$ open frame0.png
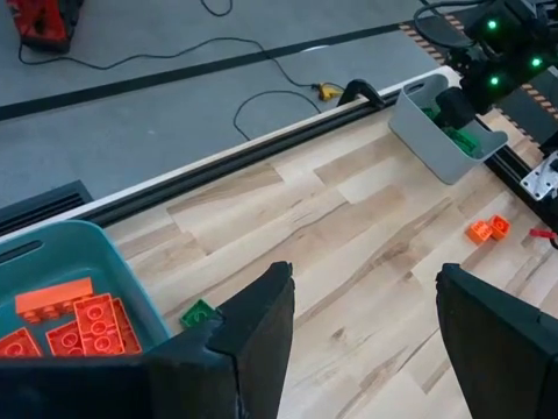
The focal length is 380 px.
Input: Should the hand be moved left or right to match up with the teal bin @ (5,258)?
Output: left
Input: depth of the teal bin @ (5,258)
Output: 359 millimeters
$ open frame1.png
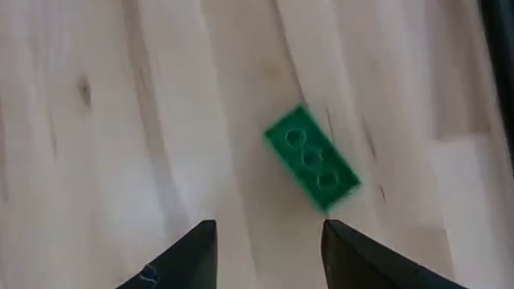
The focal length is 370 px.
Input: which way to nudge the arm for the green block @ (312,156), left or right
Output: right
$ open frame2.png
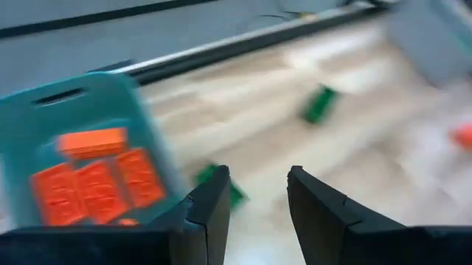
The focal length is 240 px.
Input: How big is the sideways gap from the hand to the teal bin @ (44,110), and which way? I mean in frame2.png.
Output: 219 millimeters left
